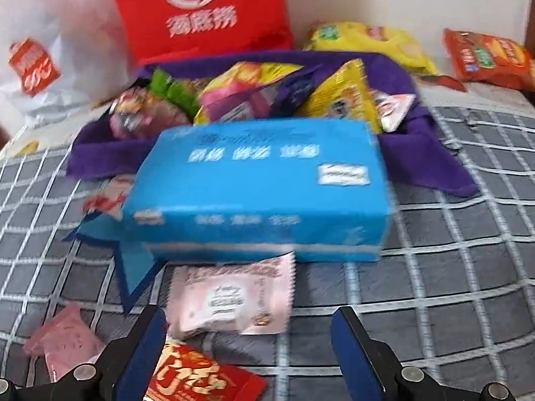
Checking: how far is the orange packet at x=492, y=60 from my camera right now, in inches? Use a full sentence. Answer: The camera sees the orange packet at x=492, y=60 at a depth of 12.5 inches.
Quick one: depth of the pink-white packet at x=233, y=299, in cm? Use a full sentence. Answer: From where the picture was taken, the pink-white packet at x=233, y=299 is about 17.1 centimeters away.
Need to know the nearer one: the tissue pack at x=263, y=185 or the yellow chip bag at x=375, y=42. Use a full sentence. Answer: Between the tissue pack at x=263, y=185 and the yellow chip bag at x=375, y=42, the one that comes first in depth is the tissue pack.
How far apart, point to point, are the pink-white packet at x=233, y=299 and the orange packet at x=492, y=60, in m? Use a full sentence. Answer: A straight line from the pink-white packet at x=233, y=299 to the orange packet at x=492, y=60 would be 0.505 meters long.
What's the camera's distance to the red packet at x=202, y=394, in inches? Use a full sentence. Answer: Measured from the camera, the red packet at x=202, y=394 is 5.3 inches away.
